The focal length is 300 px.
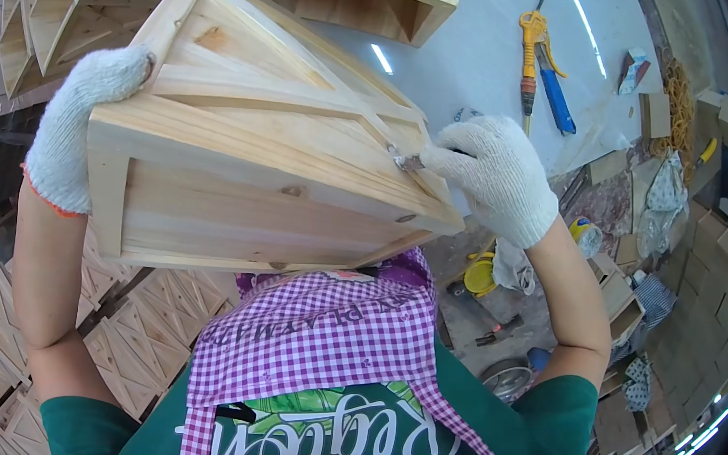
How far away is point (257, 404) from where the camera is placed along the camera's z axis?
178 millimetres

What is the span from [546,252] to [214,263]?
35.9 cm

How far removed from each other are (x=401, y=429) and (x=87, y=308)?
114.5 cm

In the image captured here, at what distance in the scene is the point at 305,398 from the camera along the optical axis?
0.189m

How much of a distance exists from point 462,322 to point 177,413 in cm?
65.4

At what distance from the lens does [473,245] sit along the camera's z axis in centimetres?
57.8

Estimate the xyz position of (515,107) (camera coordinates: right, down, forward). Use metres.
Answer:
(0.270, -0.201, 0.437)

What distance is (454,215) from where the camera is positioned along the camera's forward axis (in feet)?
1.133

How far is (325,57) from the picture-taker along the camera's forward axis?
0.285 m

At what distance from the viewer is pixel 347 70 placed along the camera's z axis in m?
0.311

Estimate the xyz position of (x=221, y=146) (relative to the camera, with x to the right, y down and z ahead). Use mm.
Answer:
(-71, -41, 134)

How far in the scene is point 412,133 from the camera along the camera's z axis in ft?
1.186

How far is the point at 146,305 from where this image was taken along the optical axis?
96.4 cm

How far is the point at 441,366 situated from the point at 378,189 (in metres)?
0.171

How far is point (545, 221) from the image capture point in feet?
0.809

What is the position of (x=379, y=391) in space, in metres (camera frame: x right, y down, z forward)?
(0.015, 0.124, 0.201)
